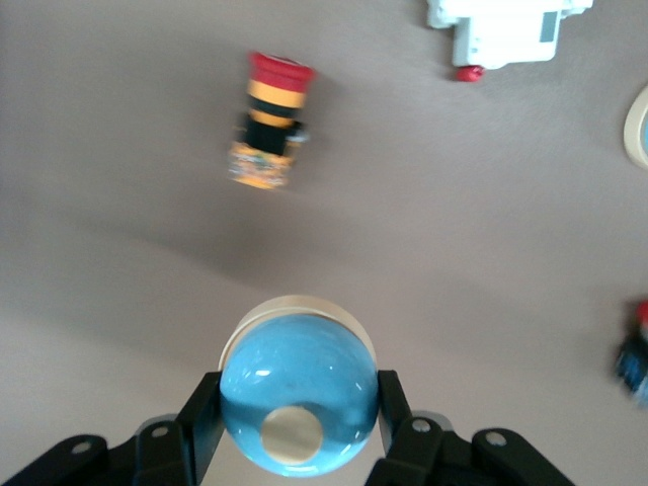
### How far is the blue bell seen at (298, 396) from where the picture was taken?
4.9in

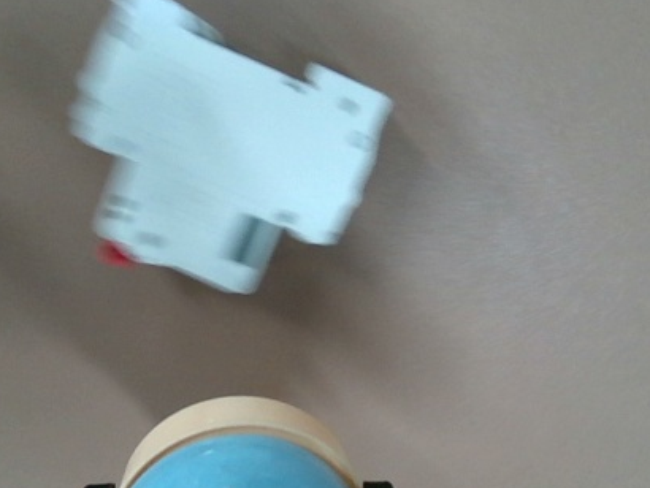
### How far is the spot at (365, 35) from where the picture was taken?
7.5in

